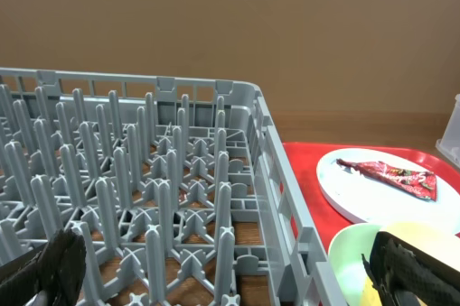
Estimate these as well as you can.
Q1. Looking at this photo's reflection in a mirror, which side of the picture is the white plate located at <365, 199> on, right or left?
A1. Left.

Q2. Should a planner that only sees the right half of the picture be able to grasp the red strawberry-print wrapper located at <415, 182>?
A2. Yes.

